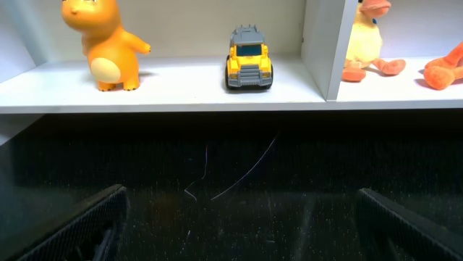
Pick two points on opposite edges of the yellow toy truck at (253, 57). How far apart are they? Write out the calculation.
Real span ~ 5.4 cm
Edges: (227, 57), (269, 57)
Span in the image = 269 - 227 = 42 px
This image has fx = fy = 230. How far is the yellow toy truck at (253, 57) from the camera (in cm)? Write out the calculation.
Depth = focal length * real span / span in the image = 230 * 5.4 / 42 = 29.6 cm
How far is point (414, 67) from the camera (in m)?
0.356
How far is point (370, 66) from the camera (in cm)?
35.9
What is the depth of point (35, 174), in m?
0.338
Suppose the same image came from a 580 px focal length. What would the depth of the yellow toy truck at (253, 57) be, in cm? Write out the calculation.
Depth = focal length * real span / span in the image = 580 * 5.4 / 42 = 74.6 cm
